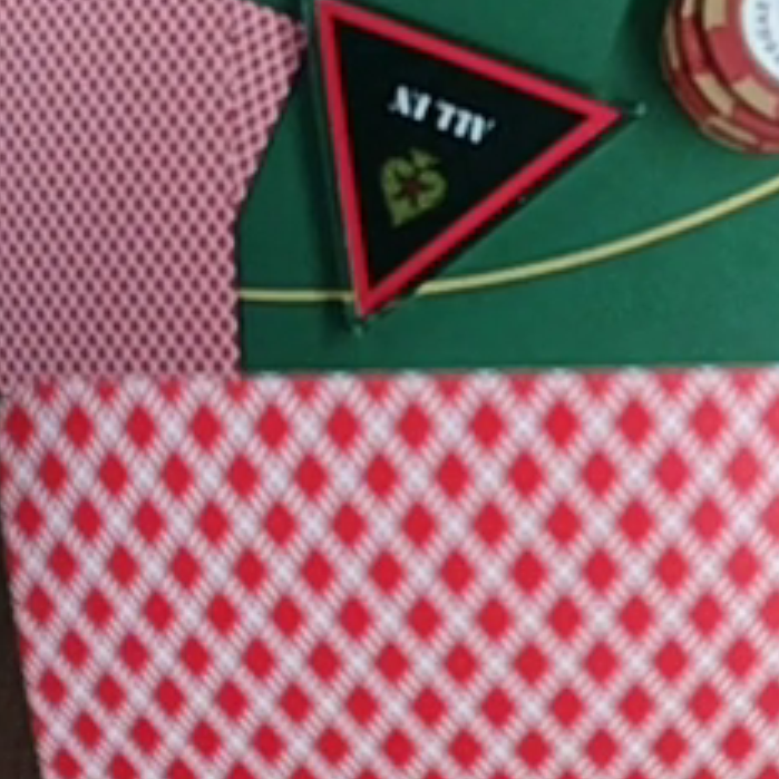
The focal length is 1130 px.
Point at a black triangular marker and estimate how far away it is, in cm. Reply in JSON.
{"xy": [446, 132], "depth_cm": 20.5}
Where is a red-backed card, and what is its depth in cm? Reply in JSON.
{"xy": [506, 723], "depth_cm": 6.1}
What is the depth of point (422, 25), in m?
0.21
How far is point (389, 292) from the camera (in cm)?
20.8
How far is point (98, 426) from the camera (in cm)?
6.0
